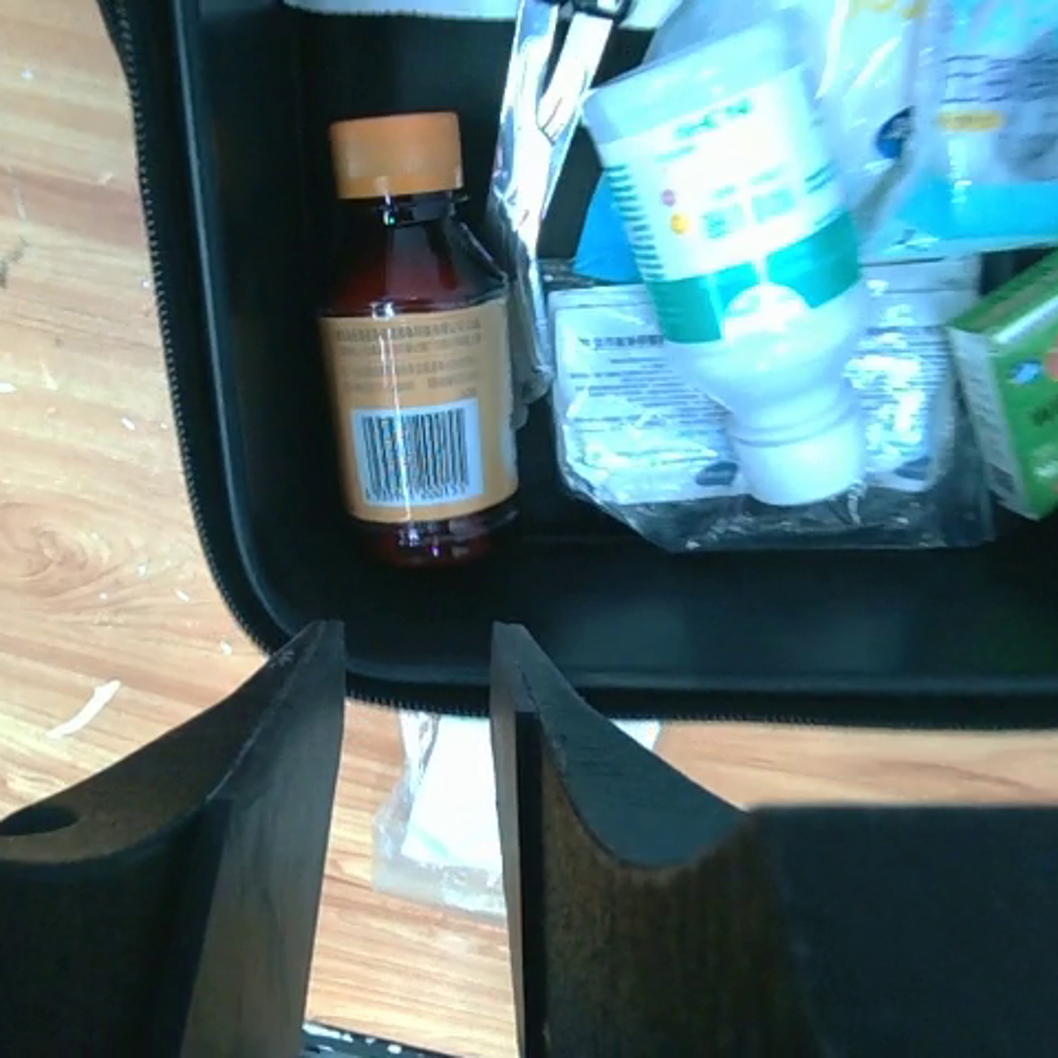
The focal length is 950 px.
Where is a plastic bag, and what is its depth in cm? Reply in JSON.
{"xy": [644, 457], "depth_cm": 23.9}
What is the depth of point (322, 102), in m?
0.220
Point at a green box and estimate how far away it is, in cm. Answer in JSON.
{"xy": [1048, 351], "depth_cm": 20.3}
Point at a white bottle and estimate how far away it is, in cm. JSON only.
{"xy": [704, 122], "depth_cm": 17.5}
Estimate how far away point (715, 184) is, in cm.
18.0
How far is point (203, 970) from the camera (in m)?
0.073
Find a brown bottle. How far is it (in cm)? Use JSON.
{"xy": [411, 320], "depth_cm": 20.2}
